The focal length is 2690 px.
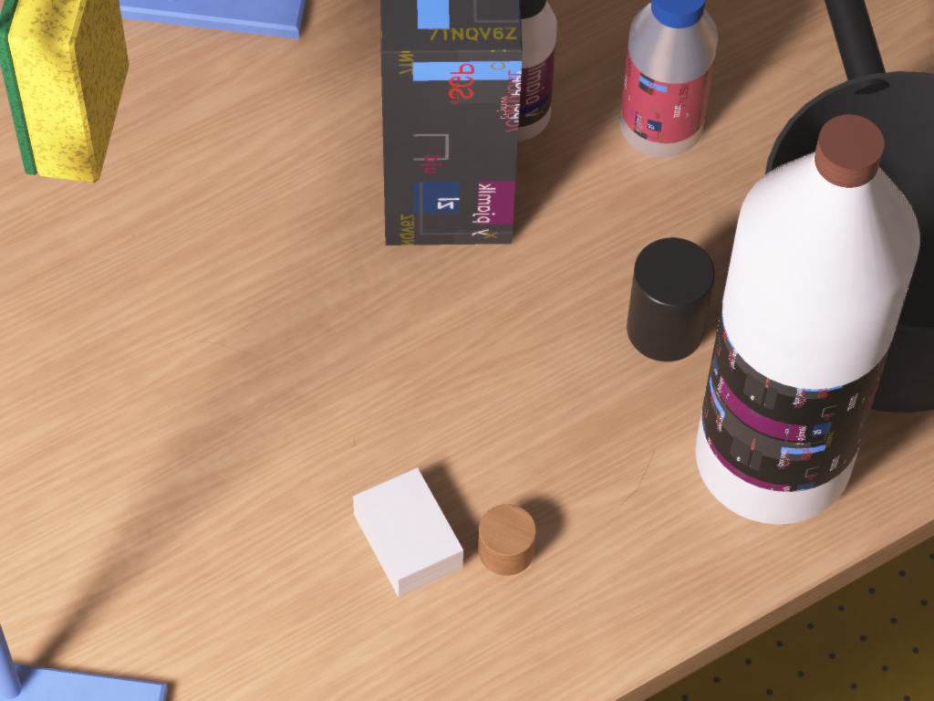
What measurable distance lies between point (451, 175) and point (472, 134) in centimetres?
4.2

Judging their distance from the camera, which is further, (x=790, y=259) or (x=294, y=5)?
(x=294, y=5)

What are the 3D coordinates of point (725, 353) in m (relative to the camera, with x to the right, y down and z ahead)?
(0.132, 0.002, 1.373)

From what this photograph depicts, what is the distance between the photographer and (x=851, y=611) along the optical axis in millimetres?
2300

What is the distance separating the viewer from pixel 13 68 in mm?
1226

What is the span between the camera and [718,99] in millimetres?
1619

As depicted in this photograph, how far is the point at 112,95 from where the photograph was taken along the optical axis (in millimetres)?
1304

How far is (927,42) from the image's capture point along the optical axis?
1642mm

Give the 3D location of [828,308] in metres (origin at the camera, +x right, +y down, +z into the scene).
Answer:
(0.172, -0.020, 1.276)

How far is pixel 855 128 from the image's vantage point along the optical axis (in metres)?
1.234

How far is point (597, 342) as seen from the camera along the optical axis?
1.535 metres

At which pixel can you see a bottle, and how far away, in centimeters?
(805, 327), 129.4 centimeters

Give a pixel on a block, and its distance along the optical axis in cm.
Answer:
(408, 532), 144.9 cm

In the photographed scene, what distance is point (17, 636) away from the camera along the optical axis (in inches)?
56.70

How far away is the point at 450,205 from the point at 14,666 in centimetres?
36.1

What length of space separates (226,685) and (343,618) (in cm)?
7.2

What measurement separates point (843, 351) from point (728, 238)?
267mm

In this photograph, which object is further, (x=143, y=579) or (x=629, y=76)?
(x=629, y=76)
